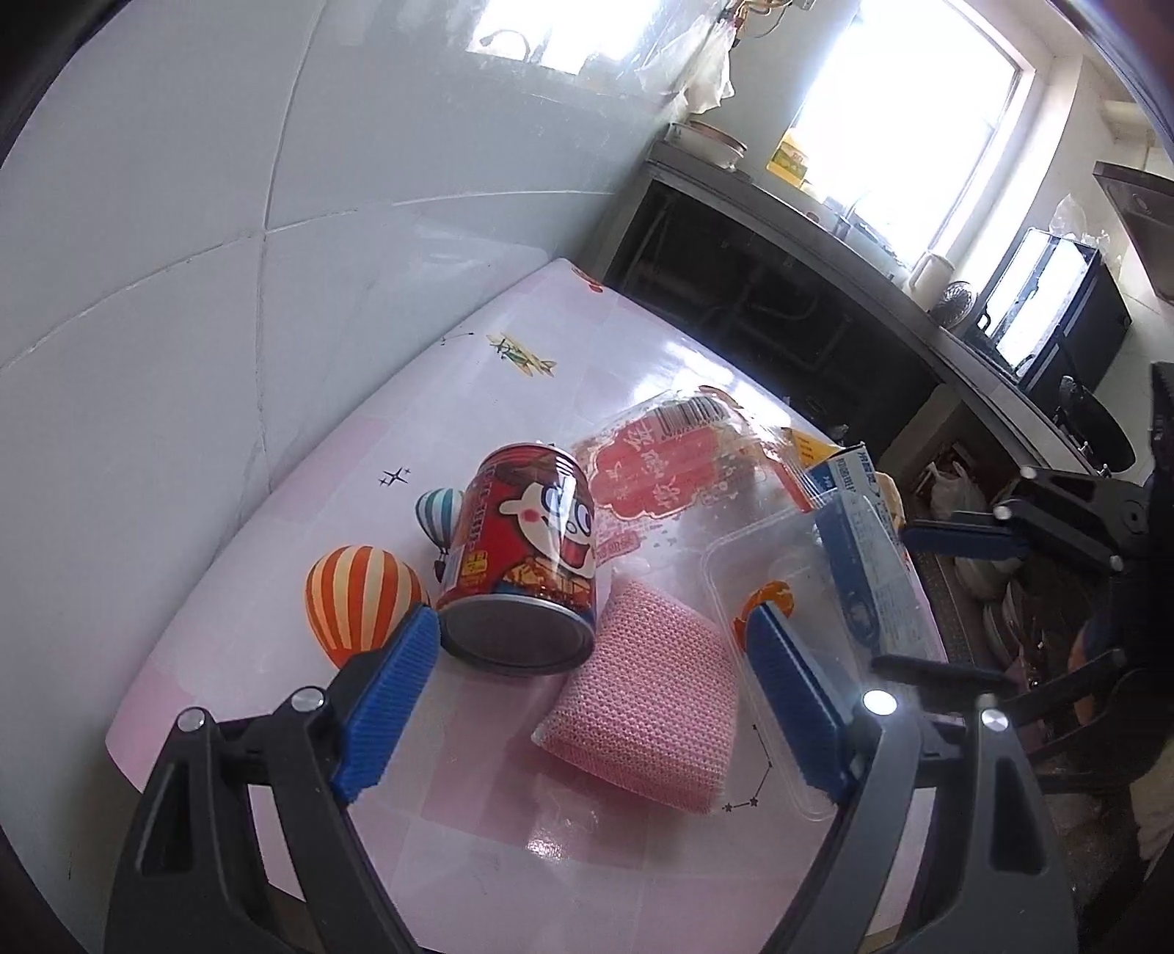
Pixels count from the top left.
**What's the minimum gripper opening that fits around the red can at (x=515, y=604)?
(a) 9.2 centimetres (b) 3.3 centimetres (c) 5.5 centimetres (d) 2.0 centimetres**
c

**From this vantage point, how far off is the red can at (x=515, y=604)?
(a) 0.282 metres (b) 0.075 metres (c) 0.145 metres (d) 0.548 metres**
c

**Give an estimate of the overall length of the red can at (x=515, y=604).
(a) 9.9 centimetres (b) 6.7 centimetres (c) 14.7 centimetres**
a

